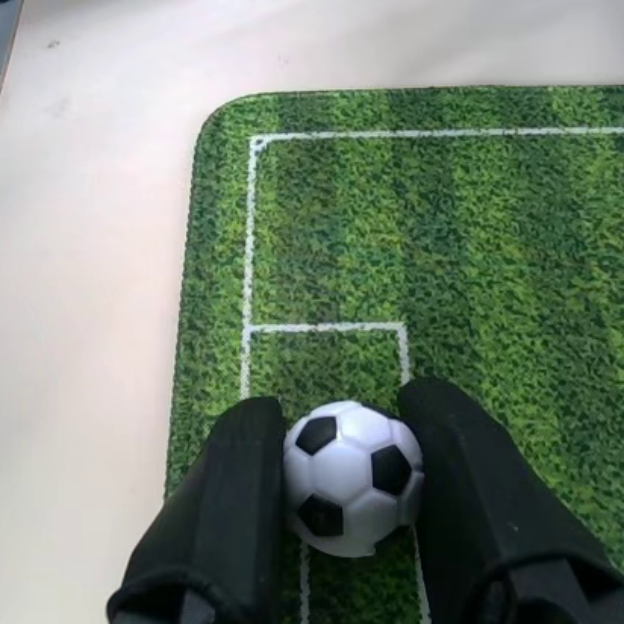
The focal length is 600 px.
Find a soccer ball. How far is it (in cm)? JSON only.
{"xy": [353, 476], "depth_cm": 7.9}
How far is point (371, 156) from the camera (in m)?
0.13
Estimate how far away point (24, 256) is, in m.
0.12
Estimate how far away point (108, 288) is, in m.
0.12
